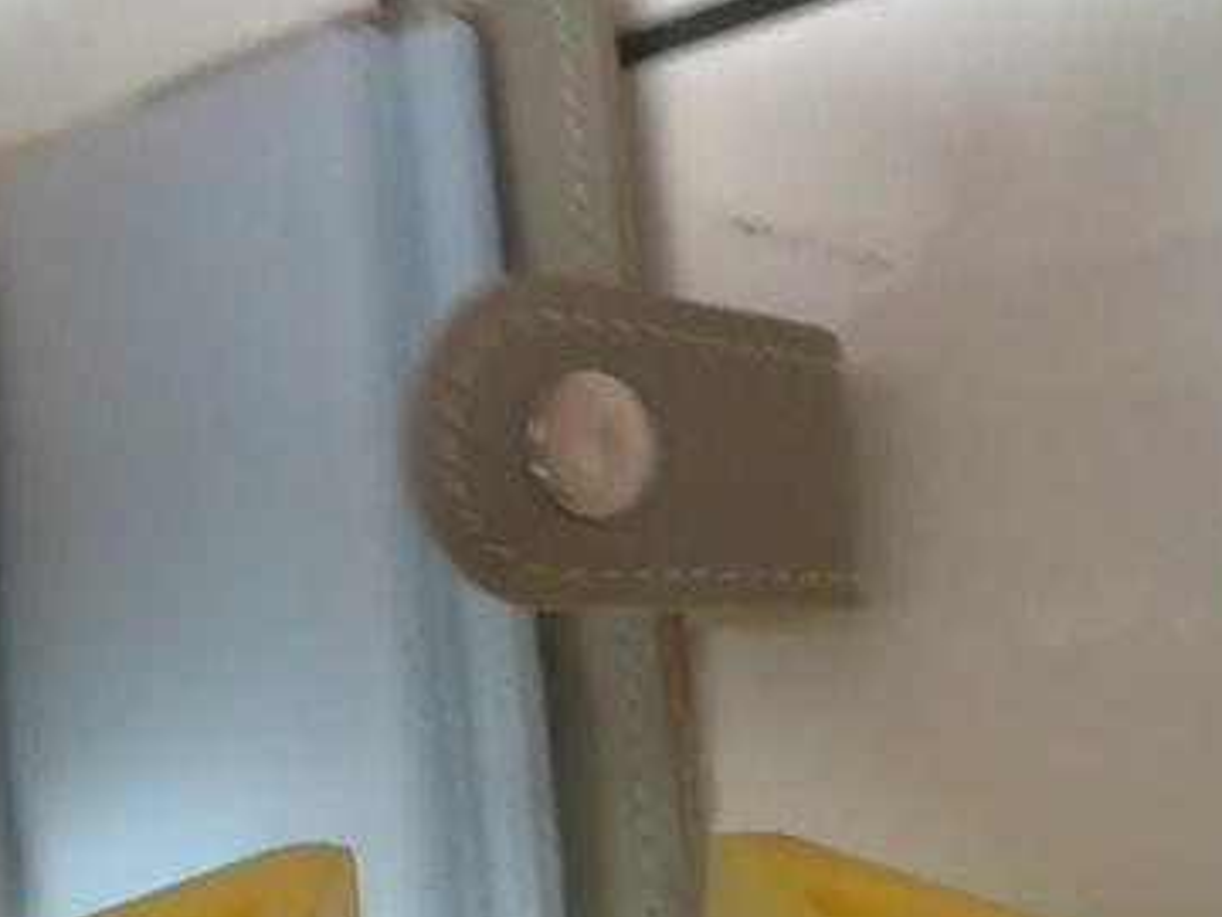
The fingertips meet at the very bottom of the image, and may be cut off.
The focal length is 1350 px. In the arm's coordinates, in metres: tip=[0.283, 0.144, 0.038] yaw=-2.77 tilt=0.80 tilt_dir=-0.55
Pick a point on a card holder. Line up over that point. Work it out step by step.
Card holder: at (235, 572)
Going straight down, the gripper lands at: (673, 857)
Error right in the picture ≈ -0.042 m
Error up in the picture ≈ 0.024 m
Picture right, in the arm's axes = (cos(yaw), sin(yaw)) = (cos(-2.77), sin(-2.77)) = (-0.932, -0.363)
Picture up, in the arm's axes = (-sin(yaw), cos(yaw)) = (0.363, -0.932)
Move = error right · picture right + error up · picture up = -0.042 · (-0.932, -0.363) + 0.024 · (0.363, -0.932) = (0.048, -0.007) m
Target = tip + move = (0.283, 0.144) + (0.048, -0.007) = (0.331, 0.137) m
Distance to move = √(0.048² + (-0.007)²) = 0.049 m
Lined up to begin with (within 0.02 m)? 0.049 ≥ 0.02, so no
